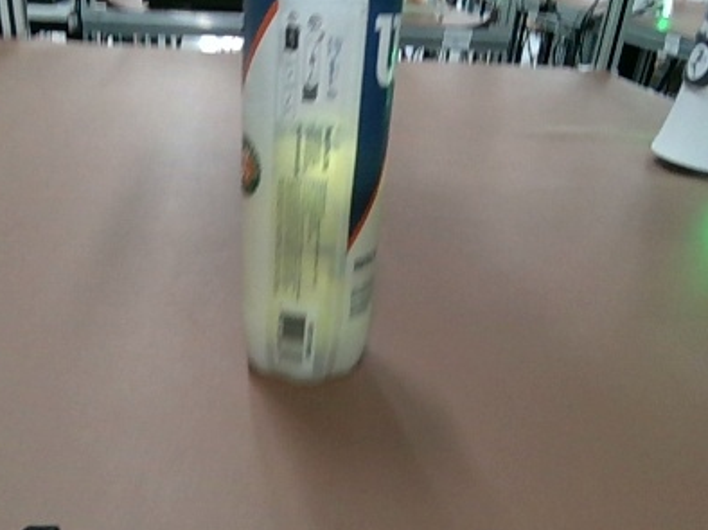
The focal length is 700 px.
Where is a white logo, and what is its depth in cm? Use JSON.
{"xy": [389, 22], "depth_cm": 30.7}
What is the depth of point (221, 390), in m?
0.38
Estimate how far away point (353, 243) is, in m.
0.35
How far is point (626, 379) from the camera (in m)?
0.41
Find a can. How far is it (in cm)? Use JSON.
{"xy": [320, 22], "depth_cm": 29.8}
